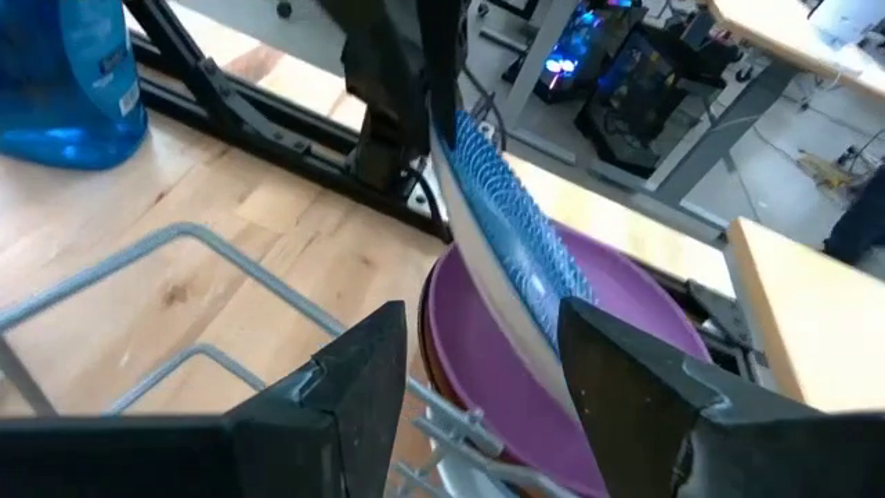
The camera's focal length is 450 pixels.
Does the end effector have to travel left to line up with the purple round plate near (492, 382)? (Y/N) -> N
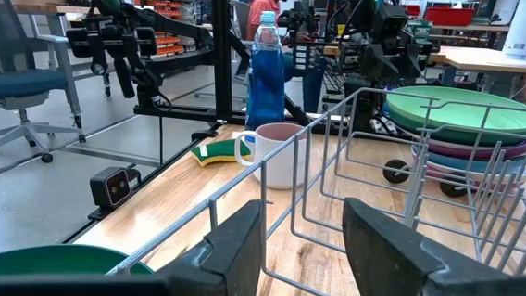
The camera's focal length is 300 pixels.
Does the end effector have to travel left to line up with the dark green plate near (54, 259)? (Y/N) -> Y
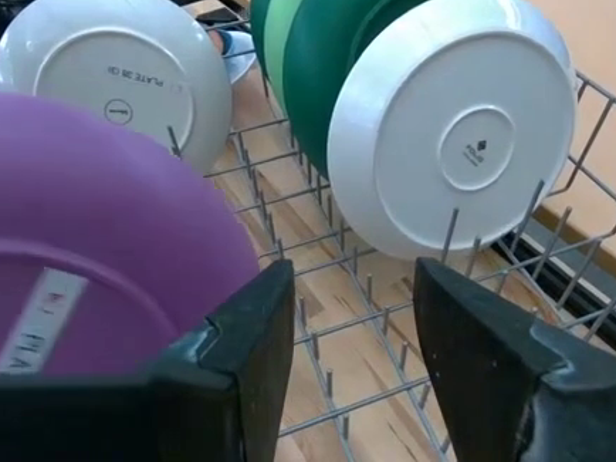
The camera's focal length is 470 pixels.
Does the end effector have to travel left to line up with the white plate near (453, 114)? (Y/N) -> N
